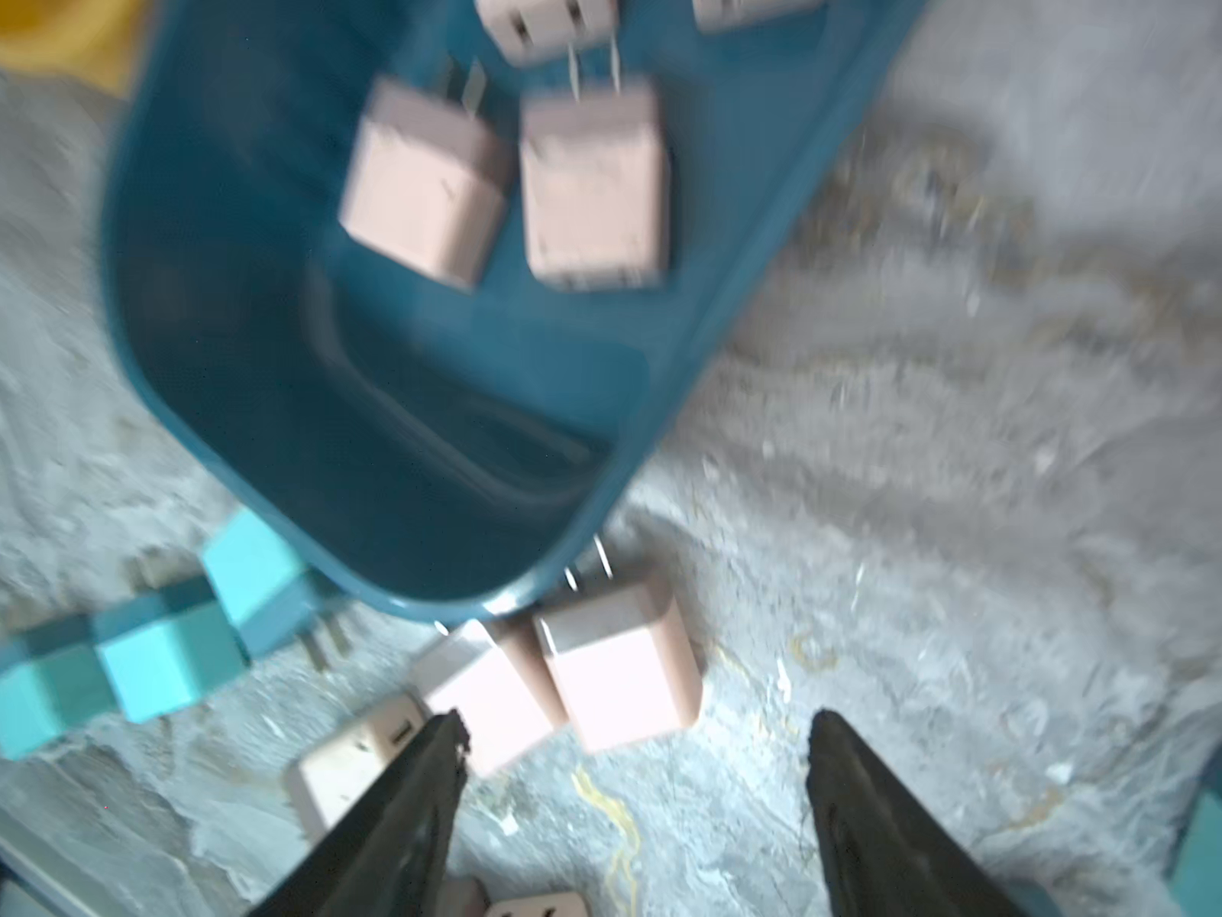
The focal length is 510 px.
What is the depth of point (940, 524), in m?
0.162
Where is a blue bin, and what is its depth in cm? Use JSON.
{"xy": [434, 428], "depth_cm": 19.9}
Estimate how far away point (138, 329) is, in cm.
15.0
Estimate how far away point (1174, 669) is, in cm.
14.8
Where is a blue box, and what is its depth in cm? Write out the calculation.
Location: (170, 651)
Edge pixels: (144, 594), (192, 703)
Apparent size = √((192 - 144)² + (703 - 594)²) = 119 px
Actual size ≈ 4.7 cm
Depth = focal length · actual size / apparent size = 510 · 4.7 / 119 = 20.1 cm
